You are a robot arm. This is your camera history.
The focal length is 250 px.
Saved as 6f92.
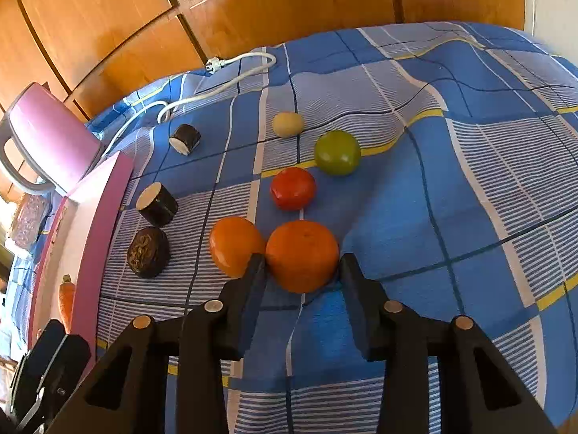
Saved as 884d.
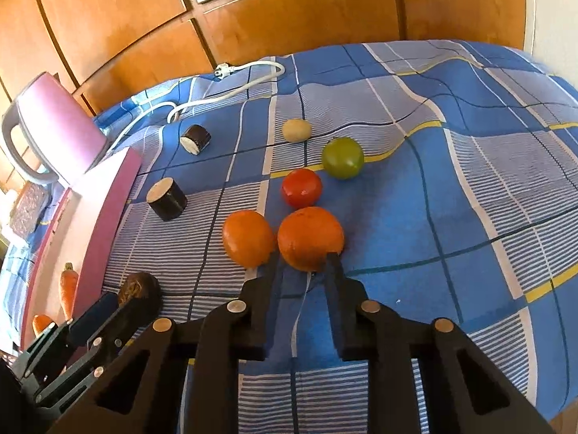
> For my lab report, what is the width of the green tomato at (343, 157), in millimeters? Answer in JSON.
{"answer_mm": 33}
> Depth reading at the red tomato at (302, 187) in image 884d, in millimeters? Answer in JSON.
{"answer_mm": 173}
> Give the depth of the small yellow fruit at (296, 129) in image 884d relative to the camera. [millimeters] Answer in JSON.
{"answer_mm": 230}
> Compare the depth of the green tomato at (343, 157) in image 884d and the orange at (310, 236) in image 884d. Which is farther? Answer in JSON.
{"answer": "green tomato"}
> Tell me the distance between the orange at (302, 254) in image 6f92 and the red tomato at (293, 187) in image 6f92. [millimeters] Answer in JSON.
{"answer_mm": 59}
